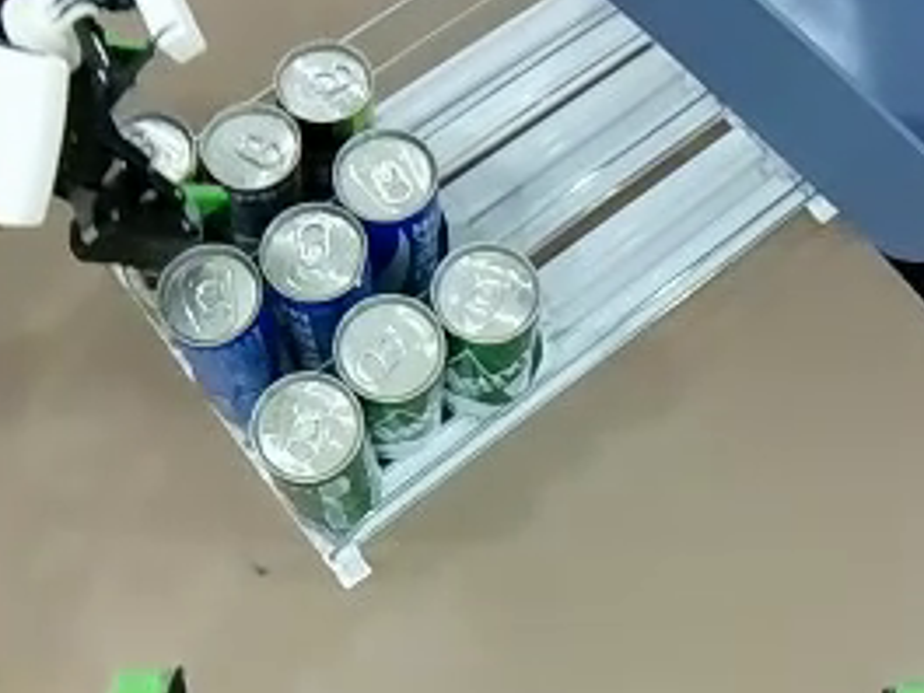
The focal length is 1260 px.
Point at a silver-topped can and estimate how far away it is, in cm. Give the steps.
Position in the image: (306, 432)
Opposite edges: (273, 478), (364, 432)
Span in the image = √((364 − 273)² + (478 − 432)²) = 102 px
True span ≈ 4.6 cm
Depth = focal length × true span / span in the image = 1260 × 4.6 / 102 = 56.8 cm
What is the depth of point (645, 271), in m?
0.739
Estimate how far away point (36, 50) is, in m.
0.434
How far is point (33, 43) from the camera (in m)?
0.460
